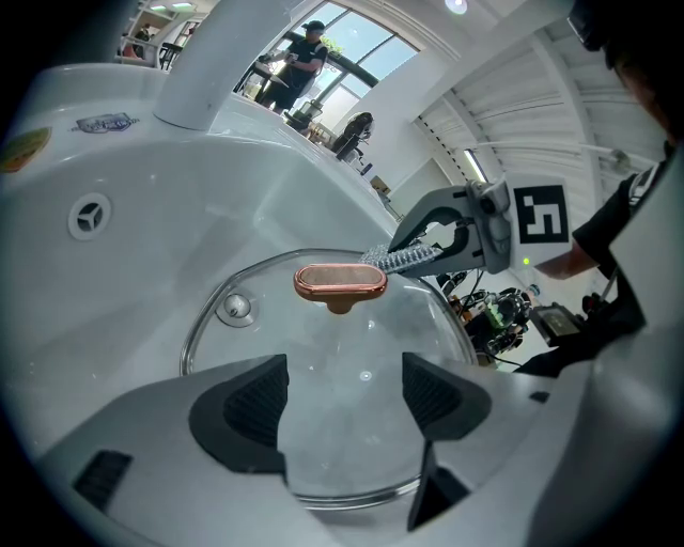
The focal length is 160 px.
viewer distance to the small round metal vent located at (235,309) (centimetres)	19.8
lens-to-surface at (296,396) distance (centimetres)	16.9
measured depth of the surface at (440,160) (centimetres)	320.8
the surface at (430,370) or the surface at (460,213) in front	surface at (430,370)
